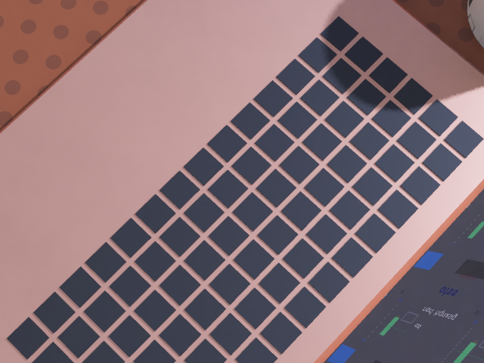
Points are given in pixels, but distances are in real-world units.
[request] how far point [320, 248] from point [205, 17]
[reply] approx. 15.4 cm
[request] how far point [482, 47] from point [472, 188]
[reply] approx. 9.2 cm
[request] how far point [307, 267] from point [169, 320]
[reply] approx. 8.0 cm
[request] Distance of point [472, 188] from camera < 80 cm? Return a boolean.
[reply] true
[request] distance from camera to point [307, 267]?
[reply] approx. 52.3 cm
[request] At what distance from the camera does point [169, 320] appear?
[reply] approx. 51.5 cm
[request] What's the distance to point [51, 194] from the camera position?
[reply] approx. 53.5 cm
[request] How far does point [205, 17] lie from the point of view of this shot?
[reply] approx. 56.8 cm
